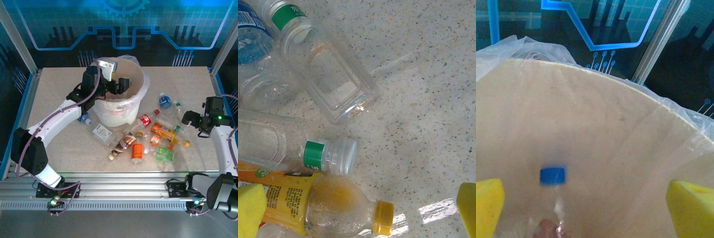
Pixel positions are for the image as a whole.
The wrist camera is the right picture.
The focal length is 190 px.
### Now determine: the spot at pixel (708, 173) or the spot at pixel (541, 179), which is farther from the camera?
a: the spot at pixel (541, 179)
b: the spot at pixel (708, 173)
a

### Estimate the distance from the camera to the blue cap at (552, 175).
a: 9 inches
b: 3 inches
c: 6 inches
a

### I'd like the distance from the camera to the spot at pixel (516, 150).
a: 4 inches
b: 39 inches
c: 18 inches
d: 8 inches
d

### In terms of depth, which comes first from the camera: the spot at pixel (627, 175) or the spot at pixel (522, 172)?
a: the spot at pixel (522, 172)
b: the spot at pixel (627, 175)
b

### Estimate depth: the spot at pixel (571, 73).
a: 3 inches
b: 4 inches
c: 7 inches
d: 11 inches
c

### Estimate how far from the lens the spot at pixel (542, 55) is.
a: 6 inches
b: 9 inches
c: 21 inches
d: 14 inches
a

